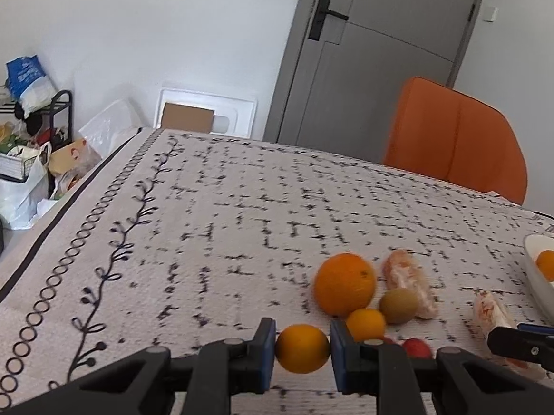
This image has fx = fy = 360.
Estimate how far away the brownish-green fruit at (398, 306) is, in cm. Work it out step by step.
True span ~ 2.5 cm
Edges: (398, 287), (398, 323)
Span in pixels = 323 - 287 = 36 px
Distance from the camera = focal length * true span / span in pixels = 360 * 2.5 / 36 = 25.0 cm
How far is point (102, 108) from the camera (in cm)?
144.2
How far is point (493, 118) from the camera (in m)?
0.837
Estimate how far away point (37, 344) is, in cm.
14.2
